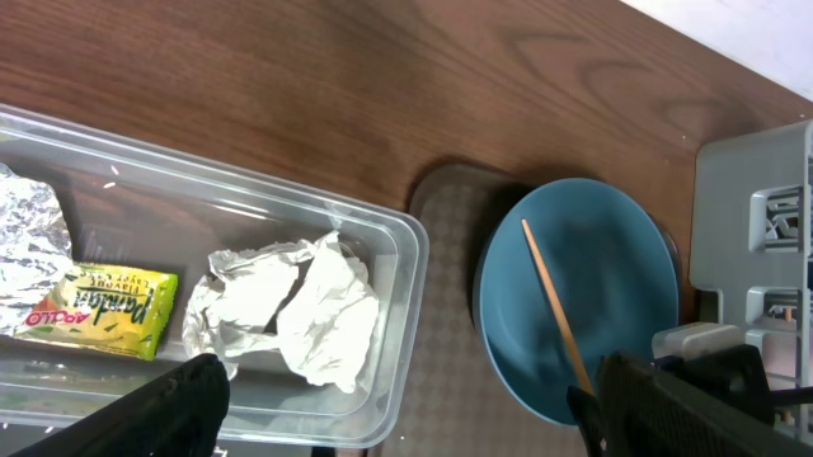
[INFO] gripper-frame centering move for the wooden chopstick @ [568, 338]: 143 millimeters to the right, 180 millimeters down.
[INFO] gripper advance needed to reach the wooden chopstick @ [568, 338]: 220 millimeters.
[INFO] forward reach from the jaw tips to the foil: 150 millimeters.
